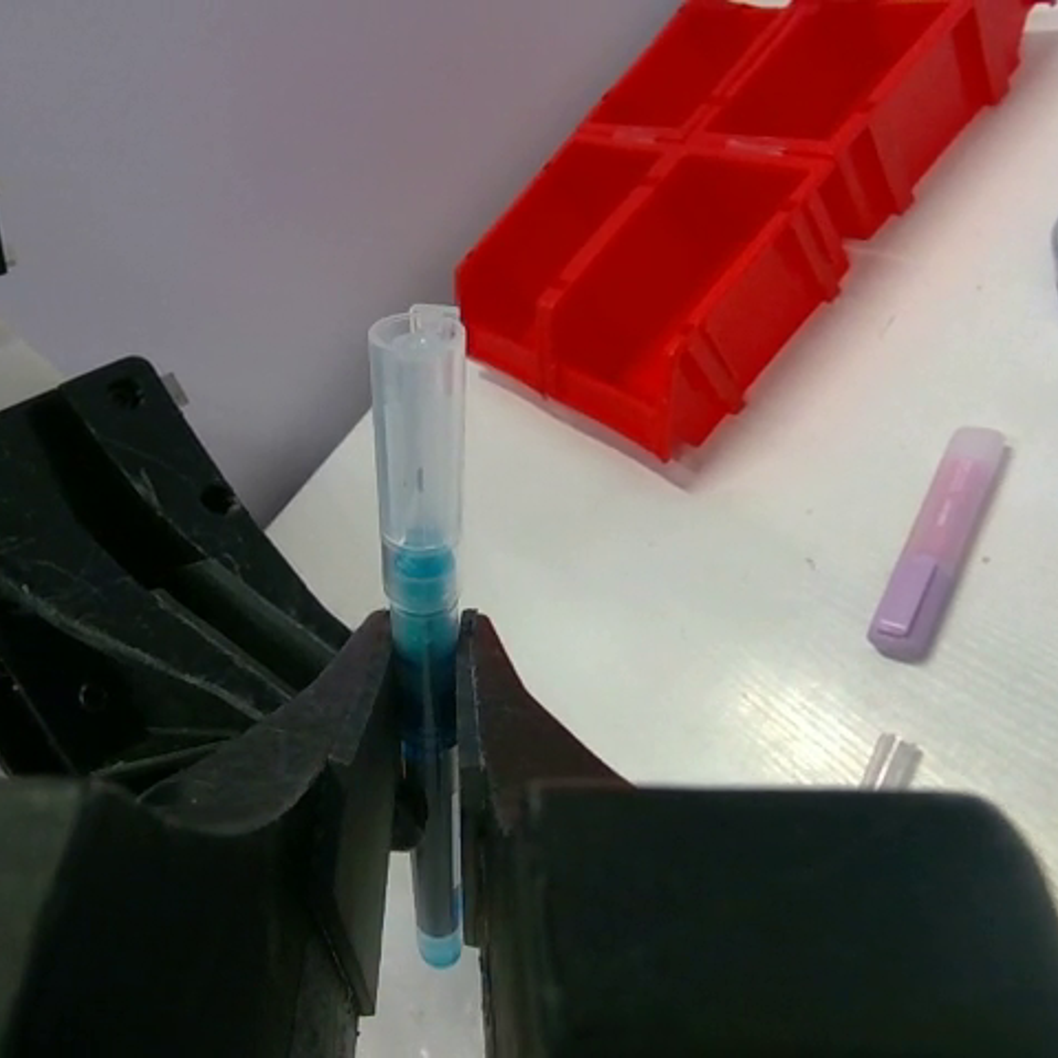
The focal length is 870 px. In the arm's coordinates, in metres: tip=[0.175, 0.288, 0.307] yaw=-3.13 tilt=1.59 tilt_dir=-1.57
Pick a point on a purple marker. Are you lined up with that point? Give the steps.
Purple marker: pixel (911, 611)
Where the gripper would land if lowered straight down: (910, 983)
Error right in the image ≈ 0.051 m
Error up in the image ≈ 0.136 m
Image right, in the arm's axes = (cos(yaw), sin(yaw)) = (cos(-3.13), sin(-3.13)) = (-1.000, -0.012)
Image up, in the arm's axes = (-sin(yaw), cos(yaw)) = (0.012, -1.000)
Move = error right * image right + error up * image up = 0.051 * (-1.000, -0.012) + 0.136 * (0.012, -1.000) = (-0.049, -0.137) m
Goal = tip + move = (0.175, 0.288) + (-0.049, -0.137) = (0.126, 0.151) m
Distance to move = sqrt((-0.049)^2 + (-0.137)^2) = 0.145 m
Lined up (within 0.02 m)? 0.145 >= 0.02, so no
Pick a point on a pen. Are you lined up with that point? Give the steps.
Pen: pixel (415, 347)
Where the gripper would land if lowered straight down: (910, 983)
Error right in the image ≈ 0.039 m (measured in the arm's xy plane; from this camera angle, the point appears left of the landing spot)
Error up in the image ≈ -0.004 m
Image right, in the arm's axes = (cos(yaw), sin(yaw)) = (cos(-3.13), sin(-3.13)) = (-1.000, -0.012)
Image up, in the arm's axes = (-sin(yaw), cos(yaw)) = (0.012, -1.000)
Move = error right * image right + error up * image up = 0.039 * (-1.000, -0.012) + (-0.004) * (0.012, -1.000) = (-0.039, 0.004) m
Goal = tip + move = (0.175, 0.288) + (-0.039, 0.004) = (0.136, 0.292) m
Distance to move = sqrt((-0.039)^2 + 0.004^2) = 0.039 m
Lined up (within 0.02 m)? 0.039 >= 0.02, so no
